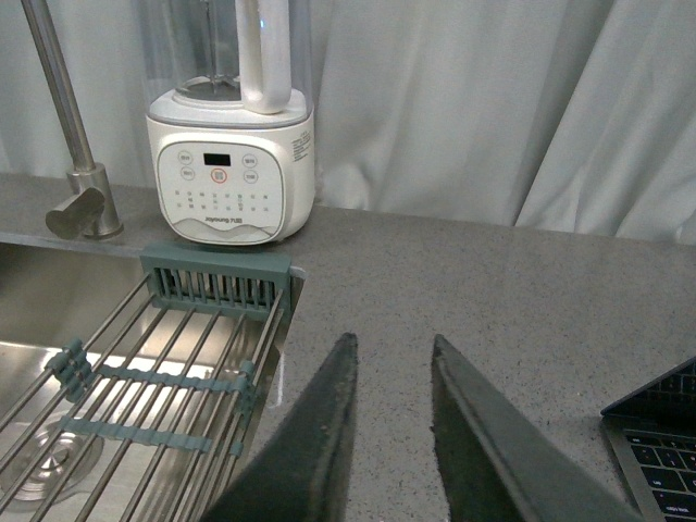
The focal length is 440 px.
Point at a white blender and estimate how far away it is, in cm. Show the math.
Pixel: (231, 133)
Edges: (148, 122), (312, 122)
Apparent span = 312 - 148 = 164 px
Real span ≈ 18.6 cm
Depth = focal length * real span / apparent span = 440 * 18.6 / 164 = 49.9 cm
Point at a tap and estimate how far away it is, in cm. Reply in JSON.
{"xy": [88, 214], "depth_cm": 52.3}
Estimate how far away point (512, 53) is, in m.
0.540
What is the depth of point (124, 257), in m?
0.567
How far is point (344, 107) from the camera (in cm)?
63.2
